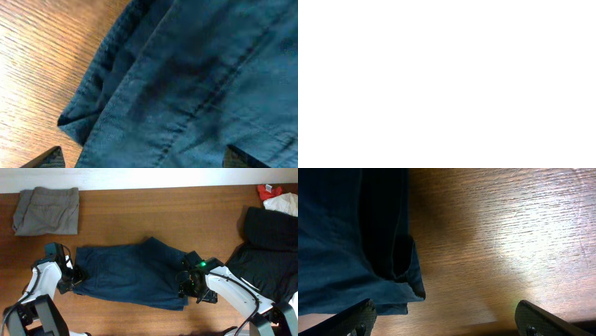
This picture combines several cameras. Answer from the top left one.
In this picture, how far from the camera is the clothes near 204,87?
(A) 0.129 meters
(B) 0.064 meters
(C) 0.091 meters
C

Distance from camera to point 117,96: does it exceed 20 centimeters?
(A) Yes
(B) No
B

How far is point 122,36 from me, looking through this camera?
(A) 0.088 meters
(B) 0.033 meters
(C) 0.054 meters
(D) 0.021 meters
A

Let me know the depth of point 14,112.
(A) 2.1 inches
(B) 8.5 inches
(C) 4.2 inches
C

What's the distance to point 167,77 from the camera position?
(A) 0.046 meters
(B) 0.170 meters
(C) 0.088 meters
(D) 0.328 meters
C

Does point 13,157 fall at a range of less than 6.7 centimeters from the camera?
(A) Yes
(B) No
B

